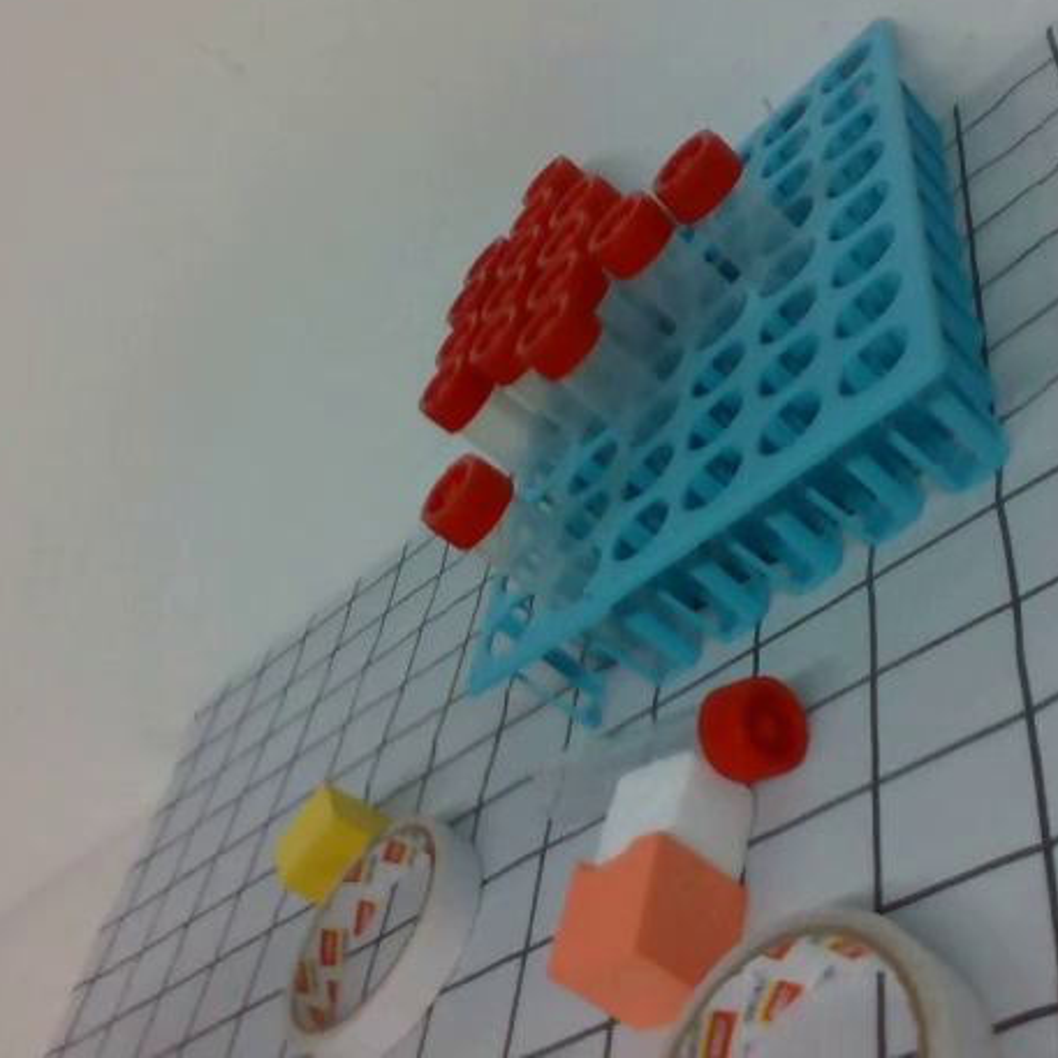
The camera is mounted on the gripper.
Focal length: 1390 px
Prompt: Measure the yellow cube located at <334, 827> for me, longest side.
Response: 4.1 cm.

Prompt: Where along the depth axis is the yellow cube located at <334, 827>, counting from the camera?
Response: 54.8 cm.

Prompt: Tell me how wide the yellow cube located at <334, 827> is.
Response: 2.9 cm.

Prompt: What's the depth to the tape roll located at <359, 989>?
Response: 51.6 cm.

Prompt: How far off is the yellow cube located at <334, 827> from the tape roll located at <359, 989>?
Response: 6.3 cm.

